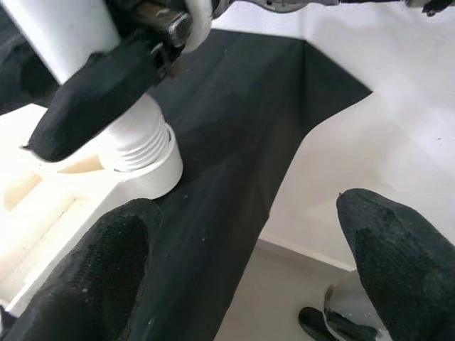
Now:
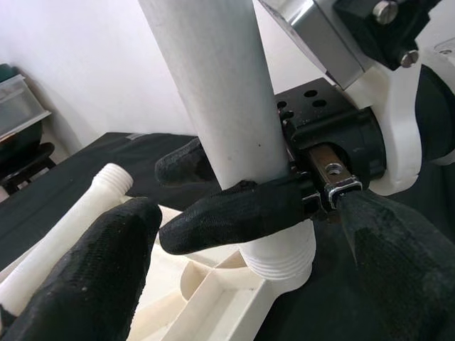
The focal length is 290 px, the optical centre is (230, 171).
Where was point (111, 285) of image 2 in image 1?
on the gripper
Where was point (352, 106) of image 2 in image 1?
out of view
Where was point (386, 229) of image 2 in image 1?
on the gripper
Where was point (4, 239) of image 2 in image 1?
out of view
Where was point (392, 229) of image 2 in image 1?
on the gripper
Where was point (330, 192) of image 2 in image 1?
on the gripper
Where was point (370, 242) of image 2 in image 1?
on the gripper
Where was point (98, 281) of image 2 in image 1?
on the gripper
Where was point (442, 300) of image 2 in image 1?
on the gripper
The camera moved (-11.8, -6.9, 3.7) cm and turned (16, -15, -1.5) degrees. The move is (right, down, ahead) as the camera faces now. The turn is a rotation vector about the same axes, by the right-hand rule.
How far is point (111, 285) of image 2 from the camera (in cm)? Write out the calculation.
In image 1: it moves with the camera, so can't triangulate
Depth ~ 6.7 cm
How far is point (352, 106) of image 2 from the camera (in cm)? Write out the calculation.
In image 1: out of view, so can't triangulate
Depth ~ 12.5 cm
